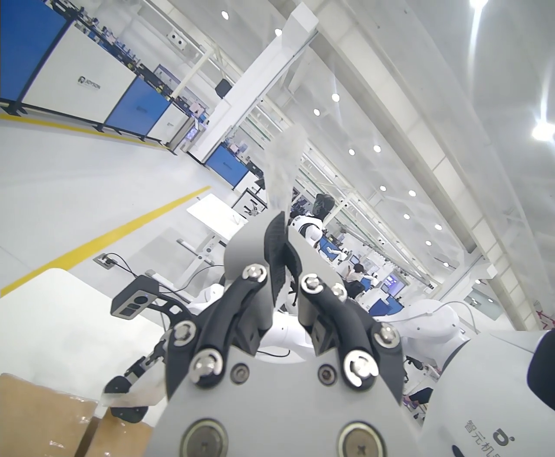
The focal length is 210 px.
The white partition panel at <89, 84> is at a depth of 91 in.
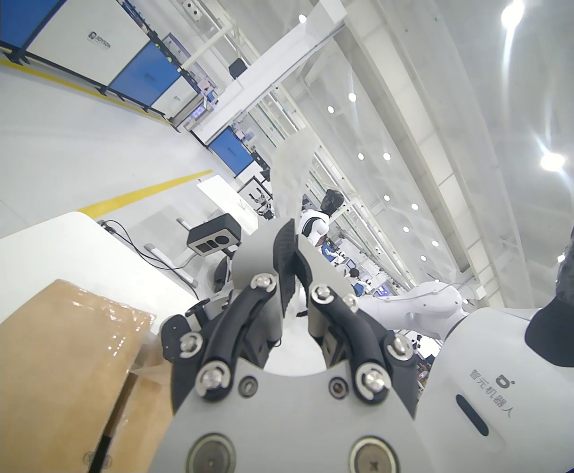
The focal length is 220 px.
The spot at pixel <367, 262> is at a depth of 244 in.
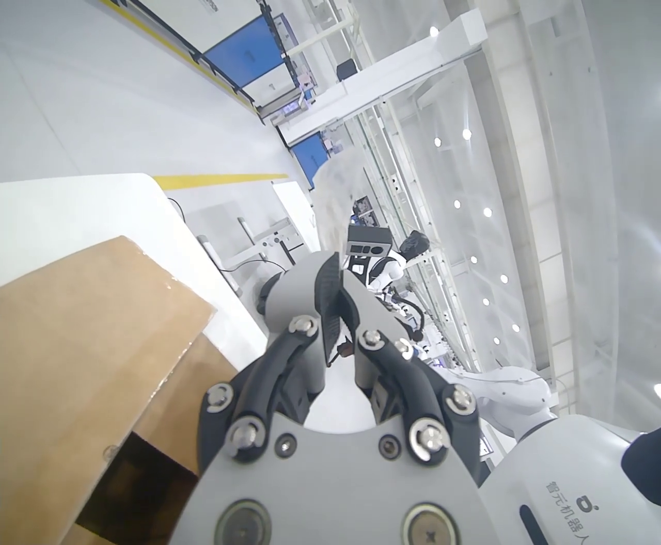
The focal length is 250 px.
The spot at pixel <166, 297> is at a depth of 9 in.
